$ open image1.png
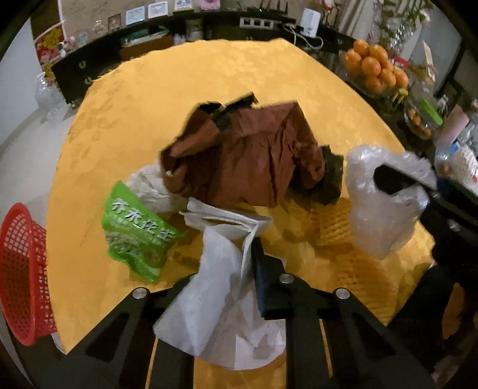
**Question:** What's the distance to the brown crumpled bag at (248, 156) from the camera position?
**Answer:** approx. 9 centimetres

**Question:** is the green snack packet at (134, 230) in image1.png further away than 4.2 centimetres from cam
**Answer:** yes

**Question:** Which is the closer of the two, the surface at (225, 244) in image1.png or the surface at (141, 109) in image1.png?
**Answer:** the surface at (225, 244) in image1.png

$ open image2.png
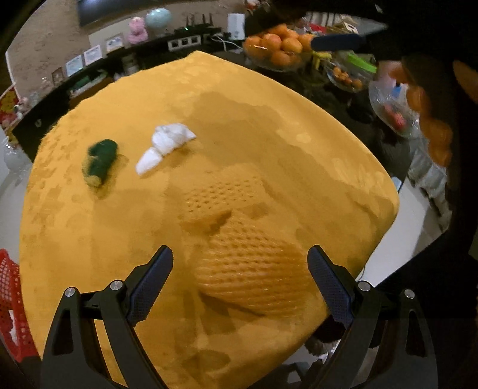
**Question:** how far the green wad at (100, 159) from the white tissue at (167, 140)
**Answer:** approx. 9 centimetres

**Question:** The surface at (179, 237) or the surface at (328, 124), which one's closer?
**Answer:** the surface at (179, 237)

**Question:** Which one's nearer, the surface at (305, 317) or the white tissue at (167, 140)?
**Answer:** the surface at (305, 317)

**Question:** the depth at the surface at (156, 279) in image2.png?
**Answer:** approx. 9 centimetres

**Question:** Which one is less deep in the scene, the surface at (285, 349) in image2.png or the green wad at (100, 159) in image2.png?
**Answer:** the surface at (285, 349) in image2.png

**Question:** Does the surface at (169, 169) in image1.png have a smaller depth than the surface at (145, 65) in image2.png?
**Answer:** yes

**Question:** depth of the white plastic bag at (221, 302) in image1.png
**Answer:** approx. 7 centimetres

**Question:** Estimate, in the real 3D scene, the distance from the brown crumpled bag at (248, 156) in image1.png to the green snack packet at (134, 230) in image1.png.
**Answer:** approx. 8 centimetres

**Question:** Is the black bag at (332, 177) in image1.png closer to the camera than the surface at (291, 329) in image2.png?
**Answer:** no

